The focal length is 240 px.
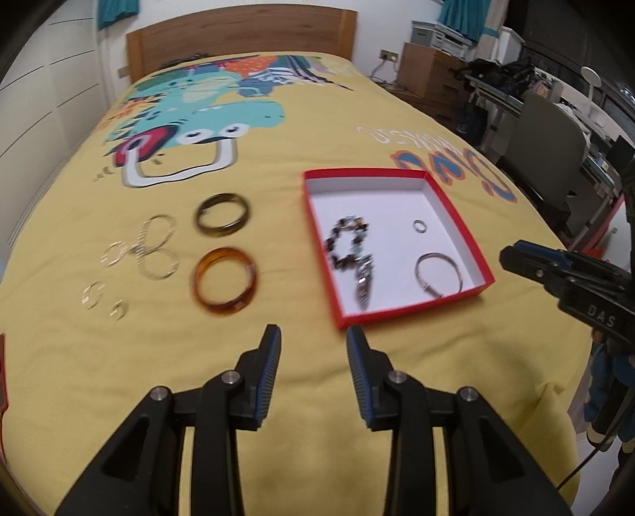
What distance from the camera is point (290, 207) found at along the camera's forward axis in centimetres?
31.7

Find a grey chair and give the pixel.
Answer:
[552,155]

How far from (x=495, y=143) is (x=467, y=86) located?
53.2 centimetres

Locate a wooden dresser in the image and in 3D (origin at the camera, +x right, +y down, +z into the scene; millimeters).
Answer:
(429, 76), at (799, -1336, 1164)

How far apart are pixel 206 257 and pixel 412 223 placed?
0.27m

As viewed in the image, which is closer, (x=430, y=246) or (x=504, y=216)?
(x=430, y=246)

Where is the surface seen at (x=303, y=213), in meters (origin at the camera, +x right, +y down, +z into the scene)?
(-0.015, -0.071, 0.313)

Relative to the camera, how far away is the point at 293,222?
0.996 feet

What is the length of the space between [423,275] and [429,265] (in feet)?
0.07

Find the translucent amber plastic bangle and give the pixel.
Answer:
[224, 281]

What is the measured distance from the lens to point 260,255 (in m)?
0.27

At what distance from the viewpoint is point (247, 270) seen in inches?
10.23

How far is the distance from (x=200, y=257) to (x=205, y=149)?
26.1 centimetres

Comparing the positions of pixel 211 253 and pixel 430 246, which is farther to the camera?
pixel 430 246

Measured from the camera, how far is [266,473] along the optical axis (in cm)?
15.2

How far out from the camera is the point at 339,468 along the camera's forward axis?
157 millimetres

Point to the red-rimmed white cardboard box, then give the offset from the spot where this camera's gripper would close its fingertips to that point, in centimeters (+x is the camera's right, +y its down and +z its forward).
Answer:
[457, 222], offset (20.0, -9.7, 16.6)

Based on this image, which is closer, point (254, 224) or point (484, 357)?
point (484, 357)

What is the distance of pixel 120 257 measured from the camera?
253 millimetres

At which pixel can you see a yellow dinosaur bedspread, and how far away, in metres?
[318,131], 0.468 metres

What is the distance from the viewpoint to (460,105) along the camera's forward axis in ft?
4.41

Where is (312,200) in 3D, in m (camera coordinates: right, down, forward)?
(-0.002, -0.093, 0.327)
